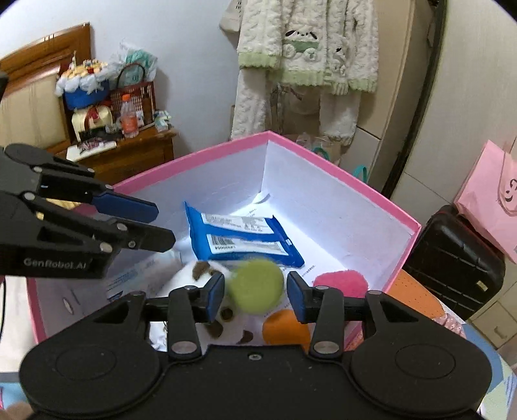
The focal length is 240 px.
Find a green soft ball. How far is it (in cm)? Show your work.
Pixel: (255, 286)
Edge pixels: (237, 306), (277, 266)
Apparent size = √((277 − 237)² + (306 − 266)²) = 57 px
Actual size ≈ 3.2 cm
Distance = focal length × actual size ÷ apparent size = 240 × 3.2 ÷ 57 = 13.5 cm
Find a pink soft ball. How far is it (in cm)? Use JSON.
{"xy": [351, 282], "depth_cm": 21.5}
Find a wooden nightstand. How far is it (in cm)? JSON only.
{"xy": [149, 149], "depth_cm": 85.0}
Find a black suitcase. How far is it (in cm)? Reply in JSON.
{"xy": [458, 266], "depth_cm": 53.5}
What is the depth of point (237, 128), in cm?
81.3
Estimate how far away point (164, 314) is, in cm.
8.8
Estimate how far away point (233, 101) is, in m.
1.29
